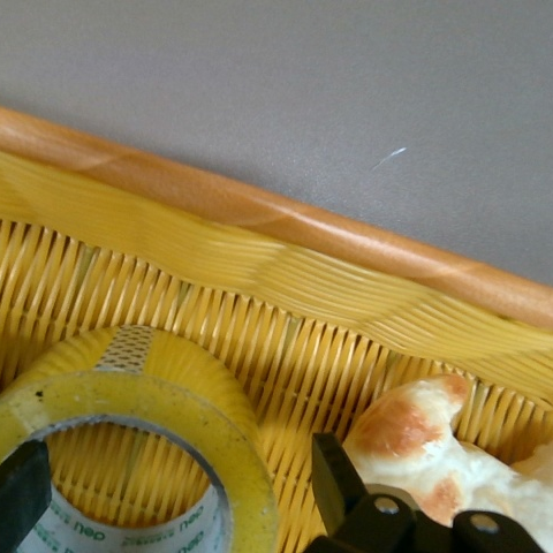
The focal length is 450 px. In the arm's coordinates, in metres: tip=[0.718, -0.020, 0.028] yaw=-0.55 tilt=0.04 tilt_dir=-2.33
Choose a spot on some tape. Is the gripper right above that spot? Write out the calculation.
Tape: pixel (141, 377)
Going straight down, the gripper lands at: (185, 409)
Error right in the image ≈ -0.009 m
Error up in the image ≈ 0.036 m
Image right, in the arm's axes = (cos(yaw), sin(yaw)) = (cos(-0.55), sin(-0.55)) = (0.853, -0.523)
Image up, in the arm's axes = (-sin(yaw), cos(yaw)) = (0.523, 0.853)
Move = error right × image right + error up × image up = -0.009 × (0.853, -0.523) + 0.036 × (0.523, 0.853) = (0.011, 0.035) m
Goal = tip + move = (0.718, -0.020) + (0.011, 0.035) = (0.729, 0.015) m
Distance to move = √(0.011² + 0.035²) = 0.037 m
Lined up (within 0.02 m)? 0.037 ≥ 0.02, so no
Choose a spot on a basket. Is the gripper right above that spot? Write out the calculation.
Basket: pixel (13, 227)
Going straight down, the gripper lands at: (185, 409)
Error right in the image ≈ -0.066 m
Error up in the image ≈ 0.078 m
Image right, in the arm's axes = (cos(yaw), sin(yaw)) = (cos(-0.55), sin(-0.55)) = (0.853, -0.523)
Image up, in the arm's axes = (-sin(yaw), cos(yaw)) = (0.523, 0.853)
Move = error right × image right + error up × image up = -0.066 × (0.853, -0.523) + 0.078 × (0.523, 0.853) = (-0.016, 0.101) m
Goal = tip + move = (0.718, -0.020) + (-0.016, 0.101) = (0.702, 0.081) m
Distance to move = √((-0.016)² + 0.101²) = 0.102 m
Lined up (within 0.02 m)? 0.102 ≥ 0.02, so no
